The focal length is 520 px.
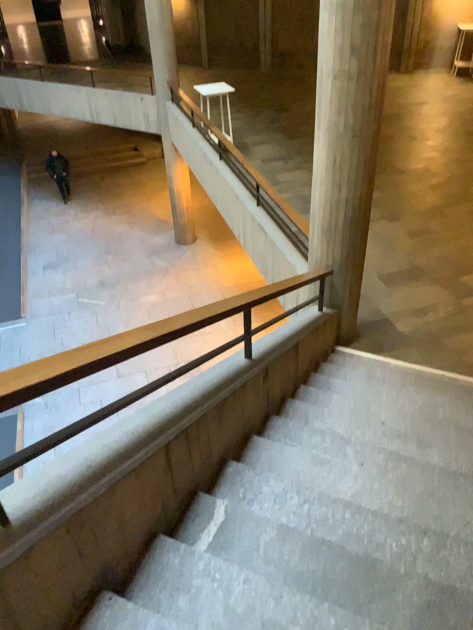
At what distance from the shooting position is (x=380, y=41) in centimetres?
374

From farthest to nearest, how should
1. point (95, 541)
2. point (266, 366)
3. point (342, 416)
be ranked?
point (342, 416) → point (266, 366) → point (95, 541)

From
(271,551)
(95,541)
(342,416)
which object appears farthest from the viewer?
(342,416)

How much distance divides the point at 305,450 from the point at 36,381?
1941 mm

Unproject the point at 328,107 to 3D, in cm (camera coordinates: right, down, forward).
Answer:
(72, -162, 407)

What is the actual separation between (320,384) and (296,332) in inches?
21.9

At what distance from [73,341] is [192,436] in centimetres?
85

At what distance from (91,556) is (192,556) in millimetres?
469

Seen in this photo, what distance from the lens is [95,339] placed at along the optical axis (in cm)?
170

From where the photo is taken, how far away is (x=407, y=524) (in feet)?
8.04

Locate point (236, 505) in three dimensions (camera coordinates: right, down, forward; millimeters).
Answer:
(2, 866, 2399)

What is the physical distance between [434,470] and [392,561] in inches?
37.5

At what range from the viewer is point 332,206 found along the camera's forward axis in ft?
14.9

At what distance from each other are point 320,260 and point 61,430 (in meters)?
3.48

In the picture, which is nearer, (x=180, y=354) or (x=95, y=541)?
(x=95, y=541)

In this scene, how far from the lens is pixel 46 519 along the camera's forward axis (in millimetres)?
1458

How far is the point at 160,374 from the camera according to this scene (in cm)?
212

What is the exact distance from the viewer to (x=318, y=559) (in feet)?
6.95

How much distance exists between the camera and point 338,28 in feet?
12.2

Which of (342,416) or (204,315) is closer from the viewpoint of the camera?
(204,315)

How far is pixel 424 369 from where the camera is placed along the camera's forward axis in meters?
4.80

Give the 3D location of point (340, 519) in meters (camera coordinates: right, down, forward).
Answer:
(0.48, 0.94, 2.41)

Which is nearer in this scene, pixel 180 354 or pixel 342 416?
pixel 180 354
